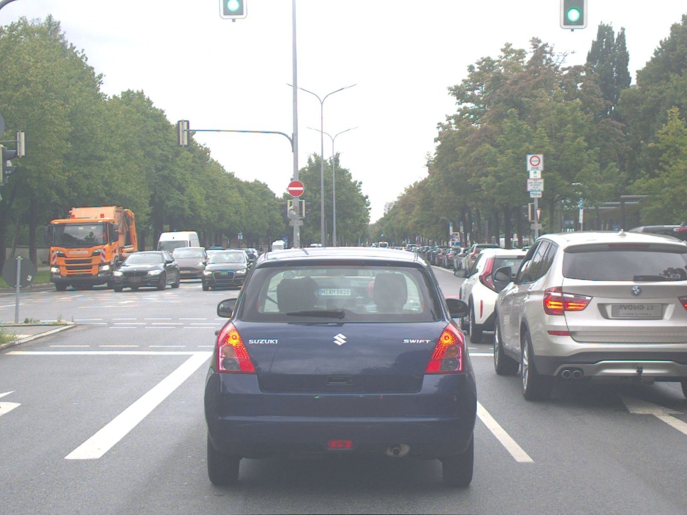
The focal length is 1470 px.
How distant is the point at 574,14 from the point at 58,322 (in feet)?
35.4

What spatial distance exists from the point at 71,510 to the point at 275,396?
1331mm

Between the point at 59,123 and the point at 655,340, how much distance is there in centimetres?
5422

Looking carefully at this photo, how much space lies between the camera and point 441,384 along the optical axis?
8589 millimetres

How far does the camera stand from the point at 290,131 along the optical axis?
5340 centimetres

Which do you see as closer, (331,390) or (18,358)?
(331,390)

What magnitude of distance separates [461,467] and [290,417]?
105 cm

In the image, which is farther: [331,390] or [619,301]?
[619,301]

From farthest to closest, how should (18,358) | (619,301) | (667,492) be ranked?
(18,358), (619,301), (667,492)

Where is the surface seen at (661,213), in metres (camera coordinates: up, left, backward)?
(2.18, -15.92, -73.60)

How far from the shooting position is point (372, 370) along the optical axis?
27.9ft

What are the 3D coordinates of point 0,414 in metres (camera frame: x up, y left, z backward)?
(-1.40, 3.06, -13.13)

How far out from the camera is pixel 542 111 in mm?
74579

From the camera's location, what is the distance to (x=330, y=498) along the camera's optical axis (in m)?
8.78

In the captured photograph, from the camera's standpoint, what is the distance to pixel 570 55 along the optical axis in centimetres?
7365

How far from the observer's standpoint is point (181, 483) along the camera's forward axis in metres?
9.45

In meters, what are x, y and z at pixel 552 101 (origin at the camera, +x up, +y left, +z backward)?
(7.18, -9.65, -67.93)

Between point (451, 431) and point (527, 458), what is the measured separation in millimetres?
2220

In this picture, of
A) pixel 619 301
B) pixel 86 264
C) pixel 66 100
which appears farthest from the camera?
pixel 66 100

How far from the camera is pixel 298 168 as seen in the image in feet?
175

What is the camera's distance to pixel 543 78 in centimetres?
7432

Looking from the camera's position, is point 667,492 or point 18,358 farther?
point 18,358

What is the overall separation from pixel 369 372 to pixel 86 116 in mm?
66108
